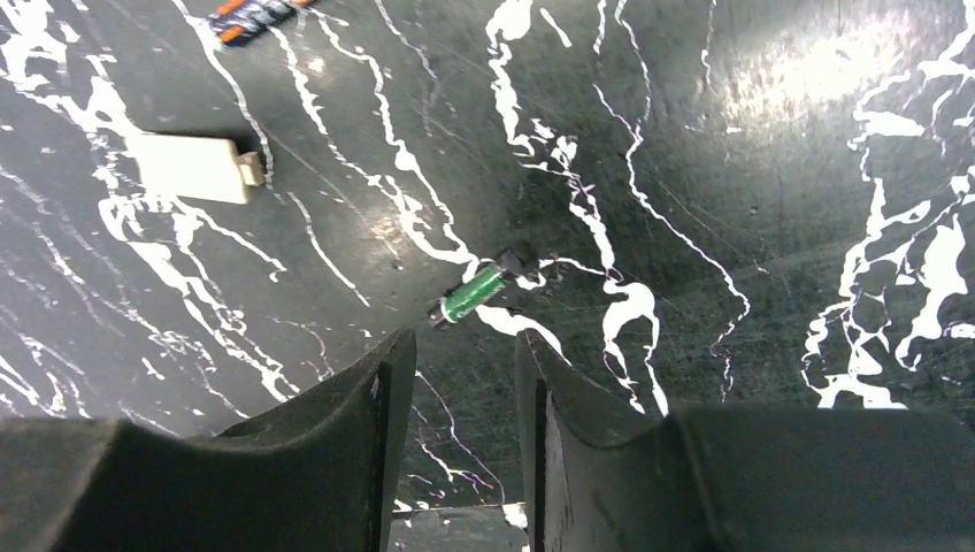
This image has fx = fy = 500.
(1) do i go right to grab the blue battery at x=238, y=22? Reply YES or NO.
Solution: NO.
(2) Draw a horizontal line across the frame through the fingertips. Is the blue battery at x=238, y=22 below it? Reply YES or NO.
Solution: NO.
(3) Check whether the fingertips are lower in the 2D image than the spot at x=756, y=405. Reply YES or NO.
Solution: NO.
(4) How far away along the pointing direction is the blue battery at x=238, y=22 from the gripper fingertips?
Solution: 3 in.
